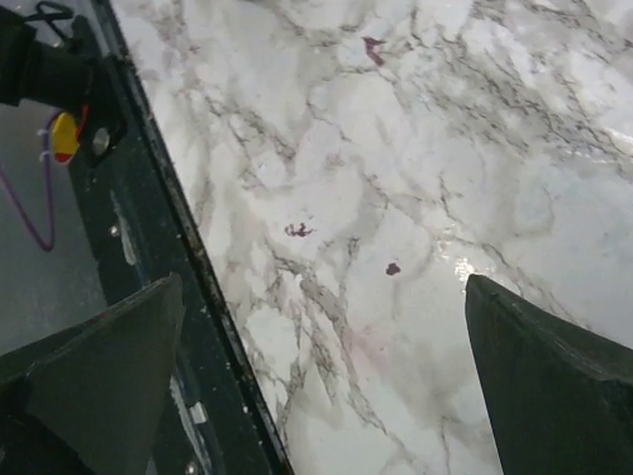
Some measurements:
I wonder if the surface at (496, 302) is further away from the camera than the surface at (195, 402).
1. Yes 2. No
2.
Tell me which of the surface at (463, 223) and the surface at (304, 60) is more distant from the lens.
1. the surface at (304, 60) 2. the surface at (463, 223)
1.
Guess how far the surface at (241, 38) is from the lens.
1. 1.131 m 2. 0.685 m 3. 0.414 m
3.
Quick one: depth of the surface at (195, 352)?
1. 0.416 m 2. 0.231 m 3. 0.128 m 4. 0.071 m
1.
Estimate the camera's range to the surface at (105, 390).
1. 0.103 m 2. 0.190 m
1.
Estimate how far the surface at (195, 402) lies from the surface at (241, 38) in the physical scene.
1. 0.594 m 2. 0.302 m
2.
